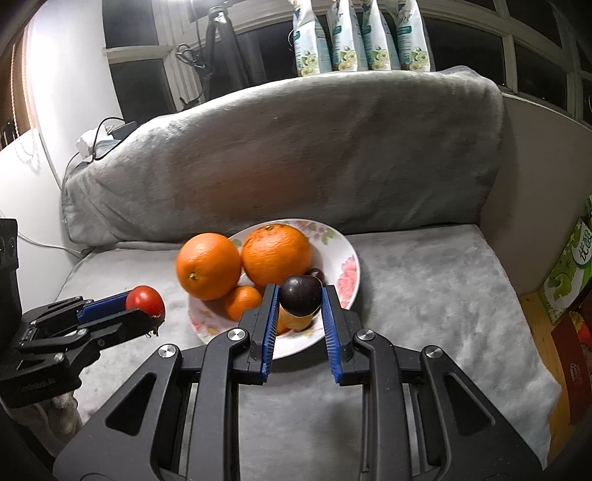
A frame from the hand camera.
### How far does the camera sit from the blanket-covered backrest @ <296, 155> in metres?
0.234 meters, roughly.

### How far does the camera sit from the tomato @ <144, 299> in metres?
0.123 meters, roughly.

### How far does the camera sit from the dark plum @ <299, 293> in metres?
0.114 meters, roughly.

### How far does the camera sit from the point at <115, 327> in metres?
0.095 meters, roughly.

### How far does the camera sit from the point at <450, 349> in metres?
0.142 meters, roughly.

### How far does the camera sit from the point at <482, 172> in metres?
0.200 meters, roughly.

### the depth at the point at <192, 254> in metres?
Somewhere near 0.182 meters.

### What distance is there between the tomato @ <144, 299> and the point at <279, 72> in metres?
I get 1.031 meters.

